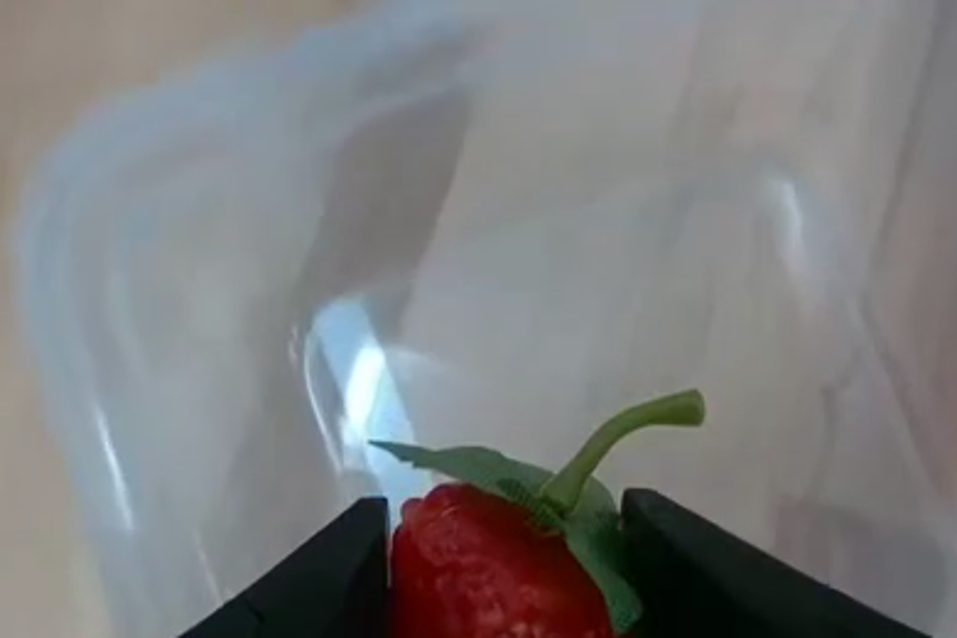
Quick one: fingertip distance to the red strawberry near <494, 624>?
The red strawberry near <494, 624> is 1.0 in away.
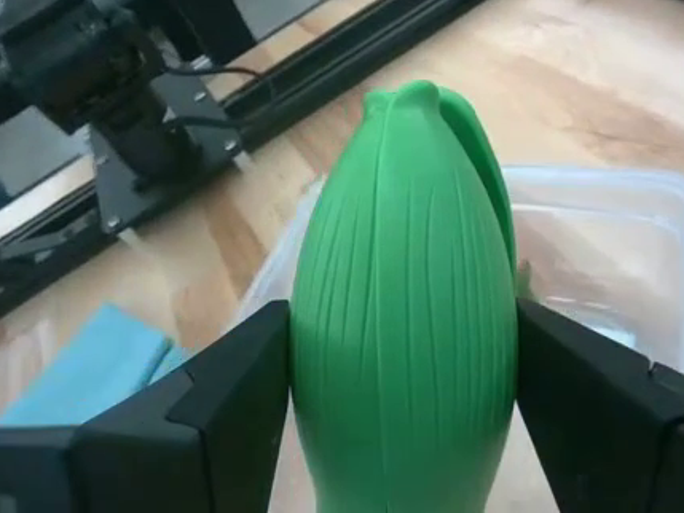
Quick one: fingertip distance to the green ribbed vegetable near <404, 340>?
The green ribbed vegetable near <404, 340> is 1.1 in away.
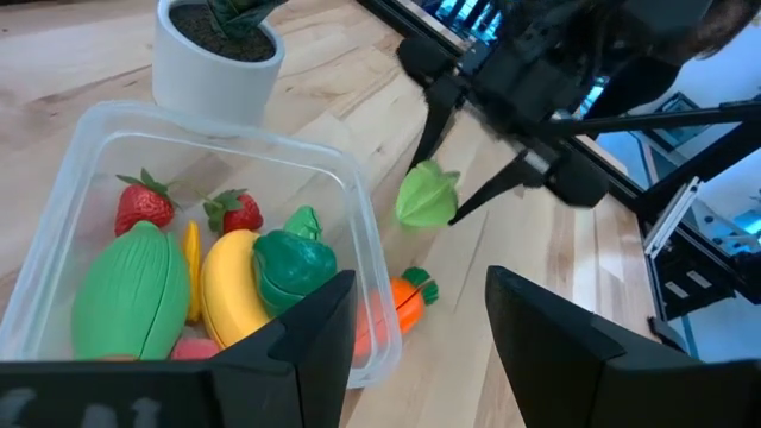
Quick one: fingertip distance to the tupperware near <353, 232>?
The tupperware near <353, 232> is 6.2 in away.
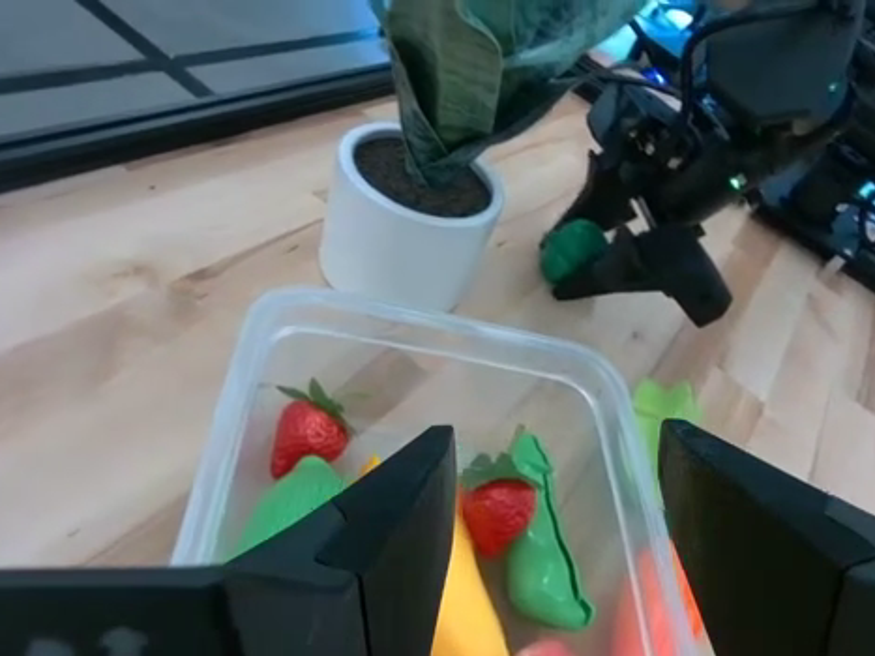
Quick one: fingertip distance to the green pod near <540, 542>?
The green pod near <540, 542> is 6.4 in away.
